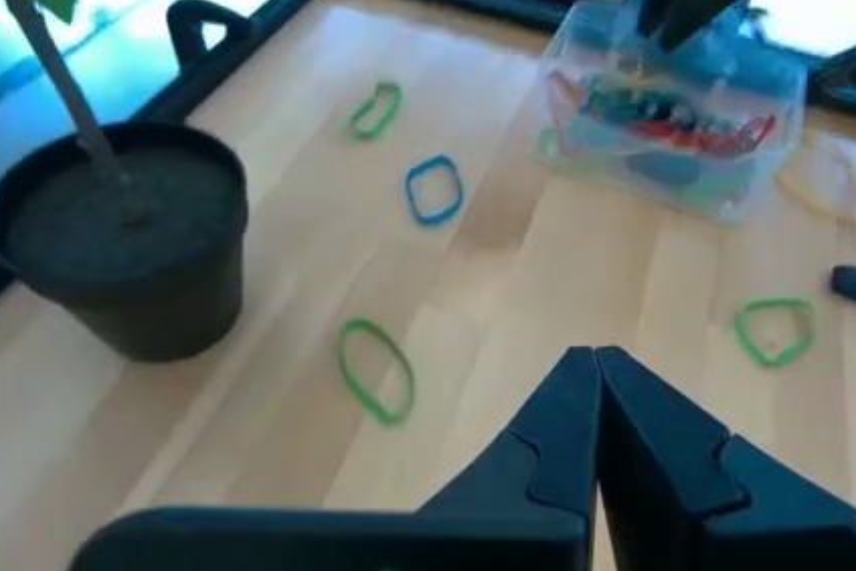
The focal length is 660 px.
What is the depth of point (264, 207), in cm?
47.2
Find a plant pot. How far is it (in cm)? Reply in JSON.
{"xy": [128, 250], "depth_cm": 32.7}
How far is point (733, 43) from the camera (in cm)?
58.3
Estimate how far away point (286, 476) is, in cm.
34.9
